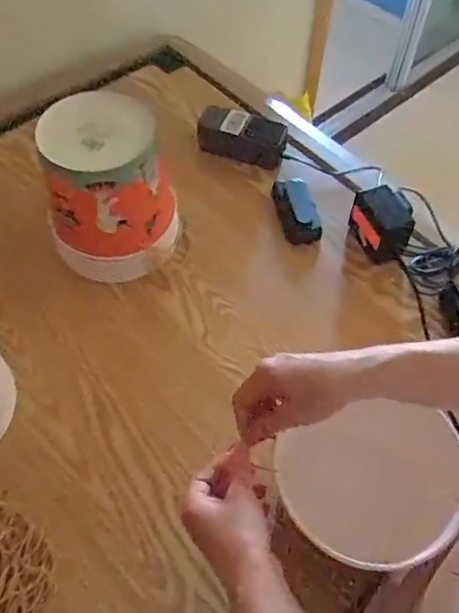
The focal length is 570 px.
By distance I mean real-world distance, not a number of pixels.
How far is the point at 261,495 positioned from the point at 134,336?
285mm

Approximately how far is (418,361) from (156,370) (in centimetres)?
33.6

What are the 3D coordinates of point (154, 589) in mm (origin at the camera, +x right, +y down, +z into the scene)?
(-72, 270, 555)

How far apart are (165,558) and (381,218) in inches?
19.07

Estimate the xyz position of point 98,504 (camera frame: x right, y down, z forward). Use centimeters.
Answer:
(-13.6, 20.5, 59.8)

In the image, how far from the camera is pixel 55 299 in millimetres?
742

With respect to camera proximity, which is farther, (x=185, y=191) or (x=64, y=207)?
(x=185, y=191)

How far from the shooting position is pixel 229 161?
2.761 ft

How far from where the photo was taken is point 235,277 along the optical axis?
75.2 centimetres

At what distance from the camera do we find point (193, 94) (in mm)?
952

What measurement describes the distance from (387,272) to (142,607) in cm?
48.2

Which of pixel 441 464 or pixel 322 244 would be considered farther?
pixel 322 244

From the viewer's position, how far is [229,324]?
71.4 cm

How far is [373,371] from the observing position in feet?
1.498

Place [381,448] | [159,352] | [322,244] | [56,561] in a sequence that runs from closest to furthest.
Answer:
[56,561] < [381,448] < [159,352] < [322,244]

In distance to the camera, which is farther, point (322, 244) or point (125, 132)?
point (322, 244)

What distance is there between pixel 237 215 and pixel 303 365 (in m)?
0.380

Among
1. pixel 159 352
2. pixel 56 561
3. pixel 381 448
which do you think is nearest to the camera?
pixel 56 561

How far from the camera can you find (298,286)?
0.756m

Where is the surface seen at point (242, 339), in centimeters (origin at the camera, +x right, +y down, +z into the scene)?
(1.6, 4.0, 70.0)

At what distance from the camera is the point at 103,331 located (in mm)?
710

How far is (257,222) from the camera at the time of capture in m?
0.802

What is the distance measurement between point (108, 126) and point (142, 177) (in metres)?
0.082
